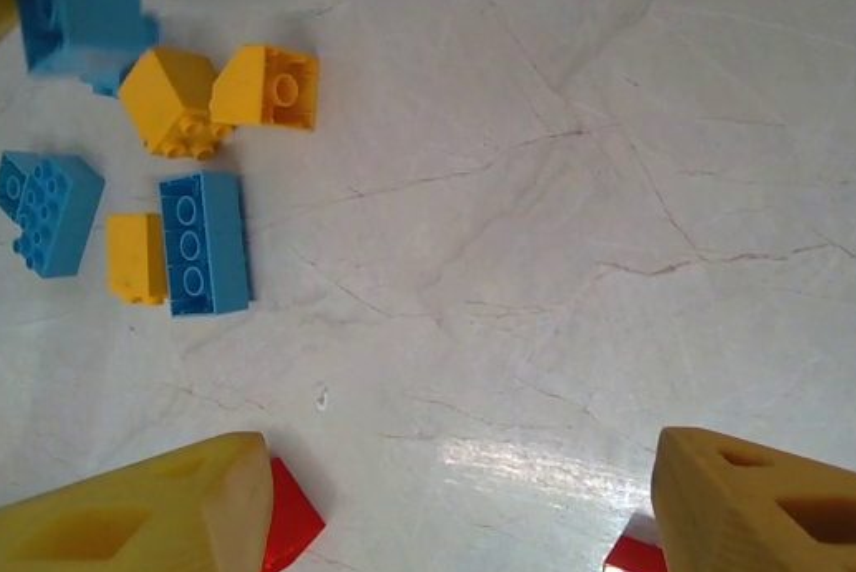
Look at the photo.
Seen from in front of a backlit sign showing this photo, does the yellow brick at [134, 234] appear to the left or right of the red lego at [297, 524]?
Left

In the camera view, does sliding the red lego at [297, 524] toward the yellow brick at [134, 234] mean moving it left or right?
Left

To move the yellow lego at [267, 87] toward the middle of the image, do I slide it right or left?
Right

